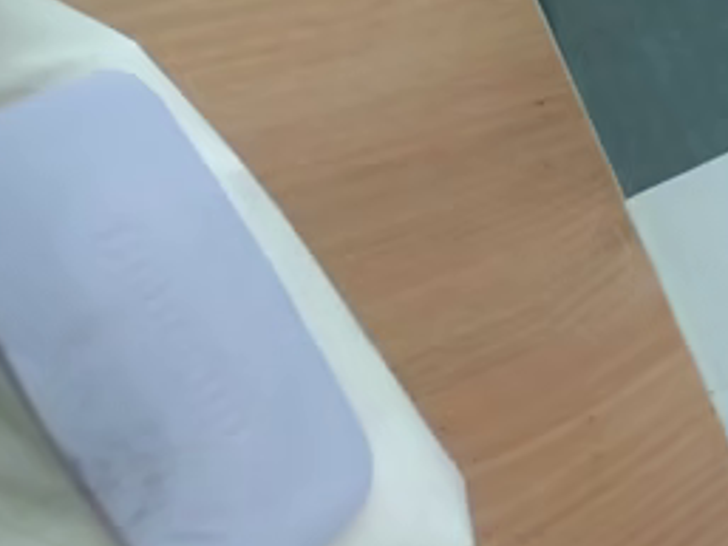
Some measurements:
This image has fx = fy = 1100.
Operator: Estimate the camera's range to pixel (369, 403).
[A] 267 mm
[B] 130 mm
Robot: [A]
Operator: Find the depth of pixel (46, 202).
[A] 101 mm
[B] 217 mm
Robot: [B]
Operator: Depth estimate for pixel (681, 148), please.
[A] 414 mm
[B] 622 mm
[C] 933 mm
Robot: [A]
